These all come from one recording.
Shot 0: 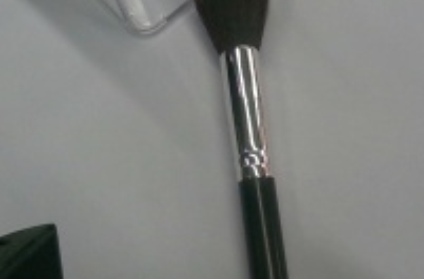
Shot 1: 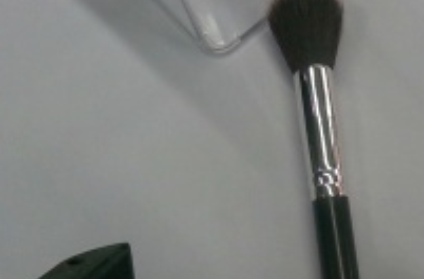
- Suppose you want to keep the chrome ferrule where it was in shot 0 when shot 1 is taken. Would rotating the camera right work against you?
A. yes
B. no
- B
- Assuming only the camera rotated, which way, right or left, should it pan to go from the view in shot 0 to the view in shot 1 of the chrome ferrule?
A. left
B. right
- A
